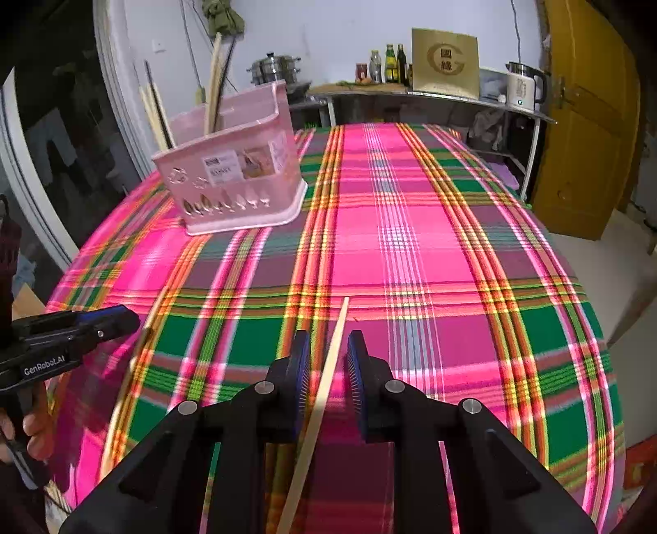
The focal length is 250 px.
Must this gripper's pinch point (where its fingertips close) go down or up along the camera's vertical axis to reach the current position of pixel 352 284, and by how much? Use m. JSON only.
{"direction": "up", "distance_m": 0.030}

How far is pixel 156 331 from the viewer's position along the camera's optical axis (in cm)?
17.9

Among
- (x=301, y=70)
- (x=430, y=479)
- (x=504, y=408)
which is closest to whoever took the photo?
(x=430, y=479)

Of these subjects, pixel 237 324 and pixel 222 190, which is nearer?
pixel 237 324

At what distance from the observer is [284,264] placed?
0.210 m

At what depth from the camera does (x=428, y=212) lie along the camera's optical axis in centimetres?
23.1

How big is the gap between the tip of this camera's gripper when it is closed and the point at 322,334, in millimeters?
31

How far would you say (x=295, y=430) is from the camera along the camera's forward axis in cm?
6.3

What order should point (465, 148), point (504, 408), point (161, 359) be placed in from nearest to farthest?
point (504, 408), point (161, 359), point (465, 148)

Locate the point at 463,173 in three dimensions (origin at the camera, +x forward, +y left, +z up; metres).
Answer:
(0.283, -0.183, 0.136)

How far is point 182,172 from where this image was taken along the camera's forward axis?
0.213m

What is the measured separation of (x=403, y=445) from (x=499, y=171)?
1.471 m

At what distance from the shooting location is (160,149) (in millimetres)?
213

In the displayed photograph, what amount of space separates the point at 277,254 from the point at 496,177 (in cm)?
30.4

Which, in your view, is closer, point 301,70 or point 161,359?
point 161,359

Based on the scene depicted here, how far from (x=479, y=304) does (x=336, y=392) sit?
0.115 m

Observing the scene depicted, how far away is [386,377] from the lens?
87 millimetres

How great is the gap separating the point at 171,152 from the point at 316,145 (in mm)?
289

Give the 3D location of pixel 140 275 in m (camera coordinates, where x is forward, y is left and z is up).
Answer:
(0.237, 0.218, 0.000)

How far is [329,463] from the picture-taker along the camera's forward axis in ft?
0.346

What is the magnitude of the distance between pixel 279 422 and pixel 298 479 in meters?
0.074

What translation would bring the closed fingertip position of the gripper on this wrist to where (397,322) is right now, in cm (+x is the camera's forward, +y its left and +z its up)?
(2.9, -4.5, 0.6)

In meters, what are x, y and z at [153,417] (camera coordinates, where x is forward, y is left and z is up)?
(0.127, 0.123, -0.101)

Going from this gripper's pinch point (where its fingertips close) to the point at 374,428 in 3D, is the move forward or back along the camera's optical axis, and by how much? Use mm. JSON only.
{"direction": "back", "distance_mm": 63}

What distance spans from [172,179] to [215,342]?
182mm

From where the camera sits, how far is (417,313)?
160mm

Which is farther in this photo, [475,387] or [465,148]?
[465,148]
